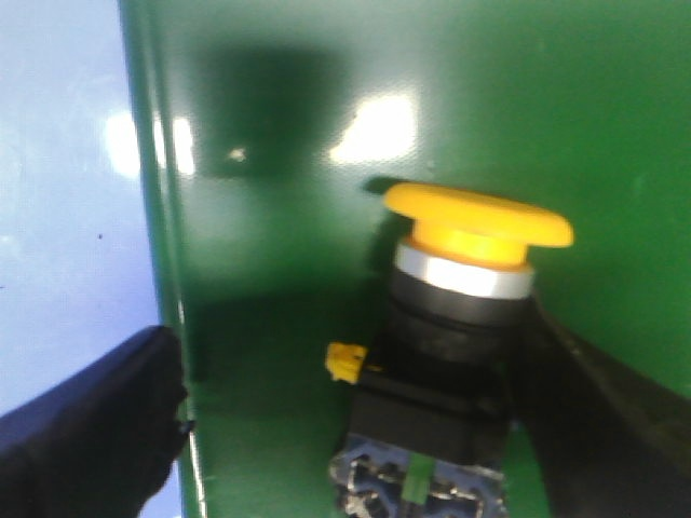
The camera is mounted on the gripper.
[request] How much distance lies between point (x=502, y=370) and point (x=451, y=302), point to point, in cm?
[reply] approximately 2.6 centimetres
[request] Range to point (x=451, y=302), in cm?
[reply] approximately 10.1 centimetres
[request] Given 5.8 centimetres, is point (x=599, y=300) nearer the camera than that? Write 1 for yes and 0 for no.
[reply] 0
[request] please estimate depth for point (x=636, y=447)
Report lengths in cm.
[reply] approximately 7.2 centimetres
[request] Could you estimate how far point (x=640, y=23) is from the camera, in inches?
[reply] approximately 5.0 inches
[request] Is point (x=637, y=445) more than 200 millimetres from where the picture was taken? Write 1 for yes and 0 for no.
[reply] 0
